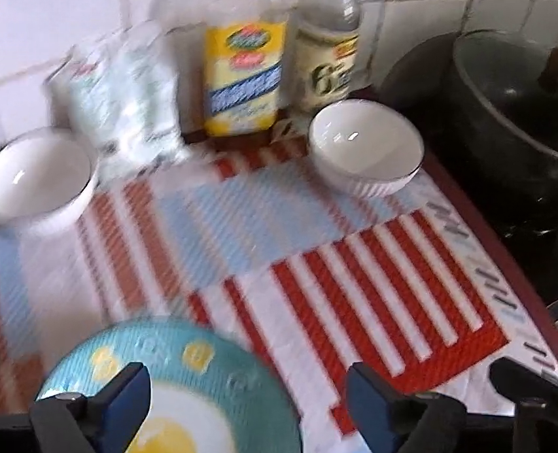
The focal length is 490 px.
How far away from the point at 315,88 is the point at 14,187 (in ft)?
1.051

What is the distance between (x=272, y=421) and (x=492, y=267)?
28.3 centimetres

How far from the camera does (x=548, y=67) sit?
0.471 metres

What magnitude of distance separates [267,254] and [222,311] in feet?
0.238

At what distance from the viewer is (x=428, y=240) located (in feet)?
1.575

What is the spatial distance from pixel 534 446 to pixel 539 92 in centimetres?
54.6

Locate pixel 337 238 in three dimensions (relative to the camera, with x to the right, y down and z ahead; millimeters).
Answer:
(56, 12, 470)

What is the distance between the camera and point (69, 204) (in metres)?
0.399

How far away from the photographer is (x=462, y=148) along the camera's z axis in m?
0.532

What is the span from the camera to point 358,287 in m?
0.440

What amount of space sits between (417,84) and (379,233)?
0.253m

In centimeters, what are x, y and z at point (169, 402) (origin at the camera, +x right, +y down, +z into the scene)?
(-8.1, 13.2, 34.4)

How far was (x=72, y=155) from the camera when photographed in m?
0.434

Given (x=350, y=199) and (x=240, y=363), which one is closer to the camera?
(x=240, y=363)

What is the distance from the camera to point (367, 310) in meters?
0.427

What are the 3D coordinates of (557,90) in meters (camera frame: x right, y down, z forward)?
(0.323, -0.161, 0.484)

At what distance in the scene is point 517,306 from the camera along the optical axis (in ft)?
1.451

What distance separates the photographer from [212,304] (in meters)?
0.416

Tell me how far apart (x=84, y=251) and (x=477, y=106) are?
0.424 metres
